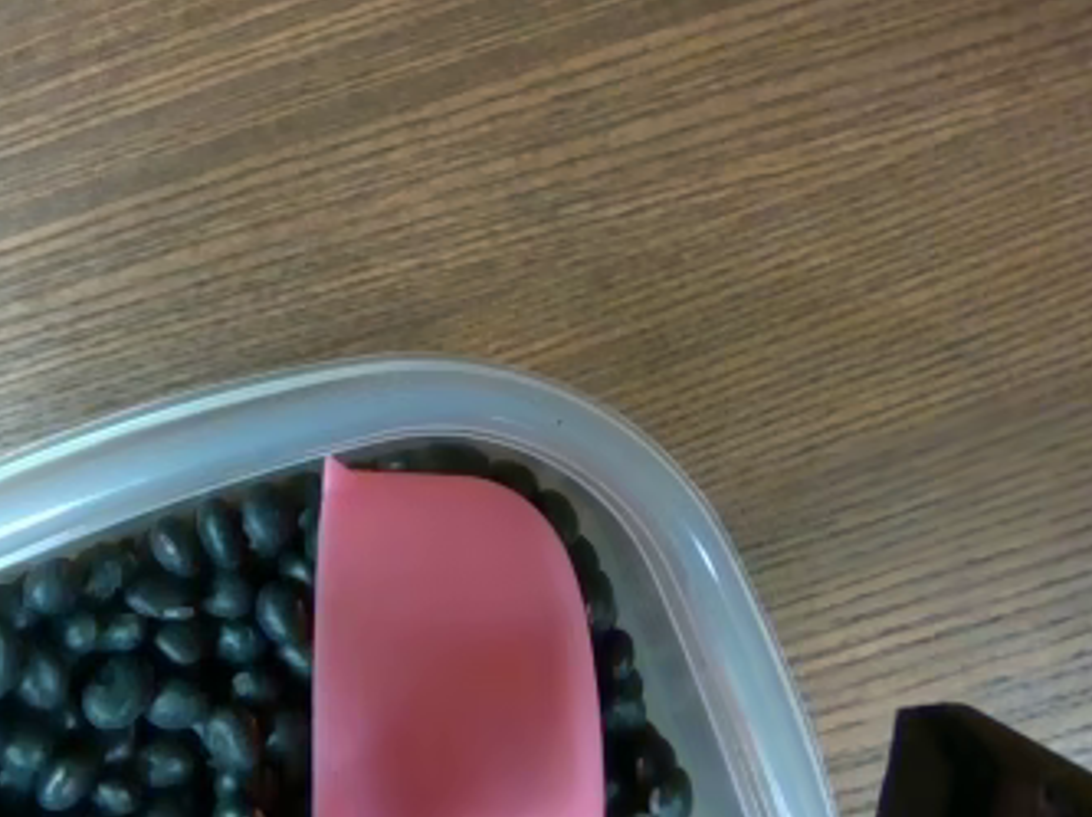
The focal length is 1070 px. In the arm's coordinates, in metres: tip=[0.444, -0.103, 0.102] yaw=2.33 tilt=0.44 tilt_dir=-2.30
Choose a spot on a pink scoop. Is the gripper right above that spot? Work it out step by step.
Pink scoop: at (457, 693)
Where the gripper would land: (410, 647)
Offset right in the image ≈ 0.006 m
Offset up in the image ≈ -0.006 m
Image right, in the arm's axes = (cos(yaw), sin(yaw)) = (cos(2.33), sin(2.33)) = (-0.688, 0.725)
Image up, in the arm's axes = (-sin(yaw), cos(yaw)) = (-0.725, -0.688)
Move = offset right × image right + offset up × image up = 0.006 × (-0.688, 0.725) + (-0.006) × (-0.725, -0.688) = (0.000, 0.008) m
New position = tip + move = (0.444, -0.103) + (0.000, 0.008) = (0.444, -0.095) m
Distance to move = √(0.000² + 0.008²) = 0.008 m
Lined up (within 0.02 m)? 0.008 < 0.02, so yes
